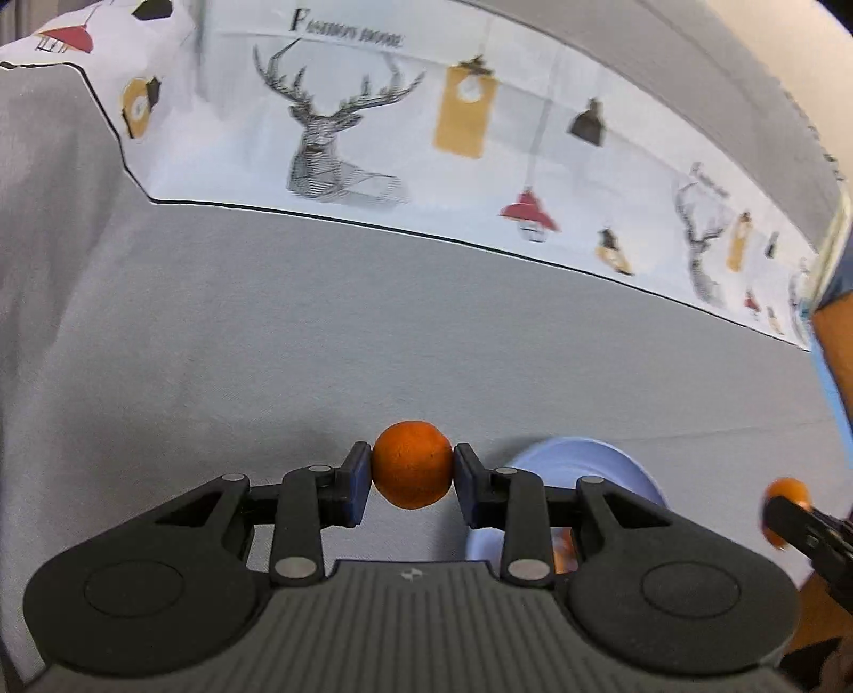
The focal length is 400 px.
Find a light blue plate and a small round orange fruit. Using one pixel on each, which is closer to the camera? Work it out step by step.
Light blue plate: pixel (561, 460), depth ≈ 26.9 cm
Small round orange fruit: pixel (413, 458), depth ≈ 14.1 cm
Depths: 14.1 < 26.9
Closer: small round orange fruit
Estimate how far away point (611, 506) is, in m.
0.084
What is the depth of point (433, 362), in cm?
30.2
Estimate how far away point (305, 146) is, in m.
0.365
